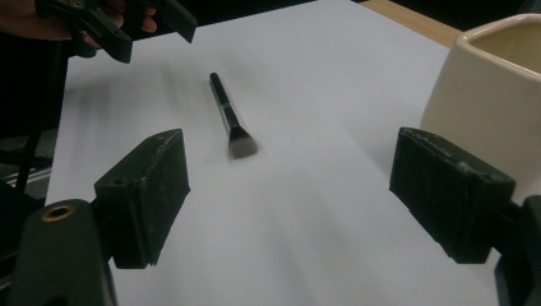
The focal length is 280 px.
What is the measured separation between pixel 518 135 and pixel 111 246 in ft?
0.644

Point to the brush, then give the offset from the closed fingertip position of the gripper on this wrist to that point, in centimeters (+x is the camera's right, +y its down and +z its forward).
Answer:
[229,117], offset (-5.1, -4.3, 17.4)

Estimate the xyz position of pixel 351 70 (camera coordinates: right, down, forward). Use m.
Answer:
(0.105, -0.106, 0.356)

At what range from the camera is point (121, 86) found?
0.373 m

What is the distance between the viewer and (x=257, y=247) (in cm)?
19.9

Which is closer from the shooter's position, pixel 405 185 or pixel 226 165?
pixel 405 185

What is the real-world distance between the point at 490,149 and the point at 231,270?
0.181 m

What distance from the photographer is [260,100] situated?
32.7cm

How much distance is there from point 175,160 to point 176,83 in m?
0.303

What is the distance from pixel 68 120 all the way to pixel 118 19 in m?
0.137

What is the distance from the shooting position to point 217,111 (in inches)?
12.51

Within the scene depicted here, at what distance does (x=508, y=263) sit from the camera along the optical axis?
0.063 metres

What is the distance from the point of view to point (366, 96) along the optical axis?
317 millimetres

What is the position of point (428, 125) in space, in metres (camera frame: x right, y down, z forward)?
(0.118, -0.020, 0.206)

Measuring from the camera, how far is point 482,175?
2.70 inches

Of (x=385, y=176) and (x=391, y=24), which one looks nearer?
(x=385, y=176)

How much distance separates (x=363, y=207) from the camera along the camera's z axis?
0.707 feet

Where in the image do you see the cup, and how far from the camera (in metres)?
(485, 82), 0.156 metres

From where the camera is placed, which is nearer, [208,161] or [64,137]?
[208,161]
